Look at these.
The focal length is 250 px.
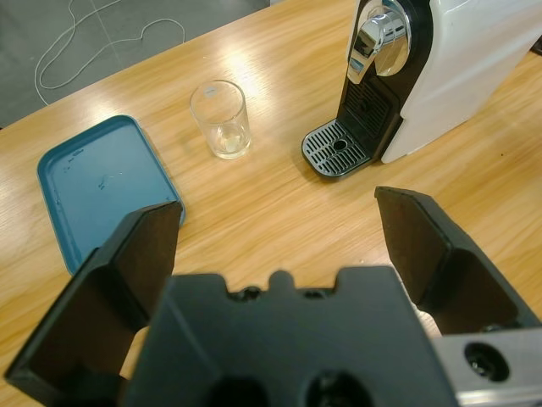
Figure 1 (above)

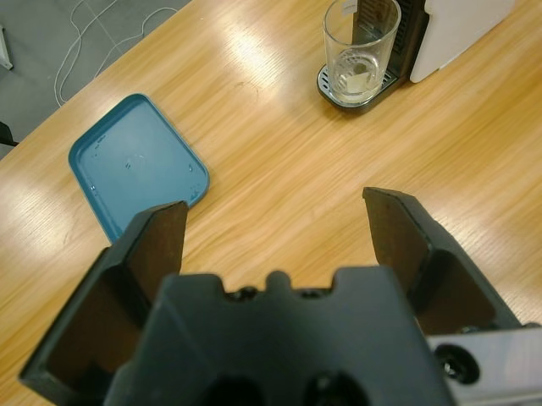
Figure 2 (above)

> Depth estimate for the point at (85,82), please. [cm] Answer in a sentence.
That's 160.2 centimeters.
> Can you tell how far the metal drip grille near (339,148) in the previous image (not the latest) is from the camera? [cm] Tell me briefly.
35.8 centimeters.
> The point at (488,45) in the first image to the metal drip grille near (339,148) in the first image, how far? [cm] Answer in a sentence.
My estimate is 18.2 centimeters.
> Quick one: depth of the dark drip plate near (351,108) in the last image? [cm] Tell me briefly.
Maybe 31.0 centimeters.
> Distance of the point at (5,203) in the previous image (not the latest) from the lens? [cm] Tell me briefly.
37.8 centimeters from the camera.
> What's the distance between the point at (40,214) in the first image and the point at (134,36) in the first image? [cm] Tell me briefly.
approx 181.1 centimeters
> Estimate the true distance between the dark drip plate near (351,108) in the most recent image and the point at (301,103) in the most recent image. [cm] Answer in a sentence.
That's roughly 7.7 centimeters.
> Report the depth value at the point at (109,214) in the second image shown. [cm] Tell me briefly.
About 37.6 centimeters.
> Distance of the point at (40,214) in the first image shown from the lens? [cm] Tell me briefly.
Close to 36.9 centimeters.
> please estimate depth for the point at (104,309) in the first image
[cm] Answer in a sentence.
It's about 7.2 centimeters away.
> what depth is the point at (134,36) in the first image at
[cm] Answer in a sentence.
It's 161.4 centimeters away.
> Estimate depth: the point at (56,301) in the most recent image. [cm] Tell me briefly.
35.8 centimeters.
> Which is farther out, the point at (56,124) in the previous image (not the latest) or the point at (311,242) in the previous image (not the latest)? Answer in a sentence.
The farther one is the point at (56,124) in the previous image (not the latest).
